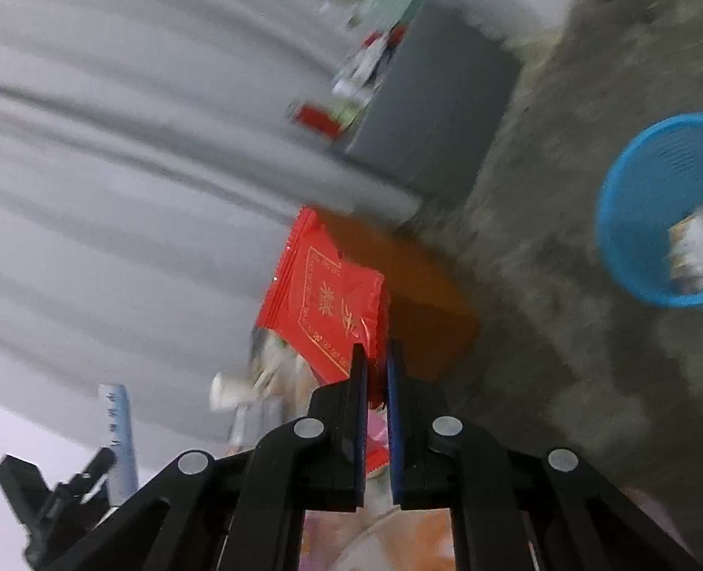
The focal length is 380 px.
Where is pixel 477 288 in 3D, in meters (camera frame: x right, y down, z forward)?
(0.329, 0.010, 0.950)

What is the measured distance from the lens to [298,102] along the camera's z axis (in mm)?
1117

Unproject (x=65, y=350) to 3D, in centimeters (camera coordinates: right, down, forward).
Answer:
(-126.2, 30.2, 128.6)

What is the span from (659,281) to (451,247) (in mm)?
726

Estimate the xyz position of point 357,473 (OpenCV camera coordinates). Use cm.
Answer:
(0.1, 4.0, 7.3)

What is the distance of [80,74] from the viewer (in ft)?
2.80

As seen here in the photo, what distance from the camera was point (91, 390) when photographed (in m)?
1.39

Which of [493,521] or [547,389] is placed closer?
[493,521]

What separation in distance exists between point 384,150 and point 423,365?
1.923 ft

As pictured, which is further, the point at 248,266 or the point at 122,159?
the point at 248,266

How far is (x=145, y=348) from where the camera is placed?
1368 mm

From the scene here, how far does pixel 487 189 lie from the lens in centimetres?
102.5

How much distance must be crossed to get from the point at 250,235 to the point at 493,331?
82.3 cm

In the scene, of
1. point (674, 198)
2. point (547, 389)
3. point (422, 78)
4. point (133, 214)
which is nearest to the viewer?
point (674, 198)

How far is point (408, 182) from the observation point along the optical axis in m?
1.05

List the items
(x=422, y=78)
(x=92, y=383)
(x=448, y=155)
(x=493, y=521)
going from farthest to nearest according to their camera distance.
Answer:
1. (x=92, y=383)
2. (x=448, y=155)
3. (x=422, y=78)
4. (x=493, y=521)

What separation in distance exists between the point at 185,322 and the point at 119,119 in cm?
79.2

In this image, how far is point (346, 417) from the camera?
8.9 cm

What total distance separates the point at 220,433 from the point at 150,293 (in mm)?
749

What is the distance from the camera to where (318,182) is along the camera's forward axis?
4.047ft

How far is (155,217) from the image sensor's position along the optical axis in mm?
1201

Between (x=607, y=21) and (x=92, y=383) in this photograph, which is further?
(x=92, y=383)

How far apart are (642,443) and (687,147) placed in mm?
455
